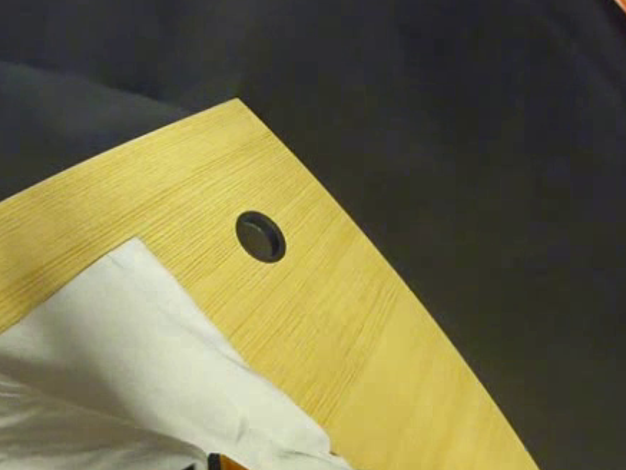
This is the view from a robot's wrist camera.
Input: which one is more distant the point at column 199, row 125 or the point at column 158, row 386
Output: point at column 199, row 125
Input: what depth is the point at column 450, row 288 at
Answer in cm. Just the number.
Output: 51.0
Input: Give me the range from the camera to the point at column 374, row 166. Answer in cm. Just the number.
Output: 47.8
Input: Estimate the distance from the camera to the point at column 136, row 50. Answer in cm. Just the number.
Output: 44.3
Input: Work out how far the point at column 450, row 288 is from the point at column 199, row 125. Answer in cm. Just the number.
Output: 34.6
Input: which is nearer, the point at column 33, row 264 or the point at column 231, row 396
Output: point at column 33, row 264
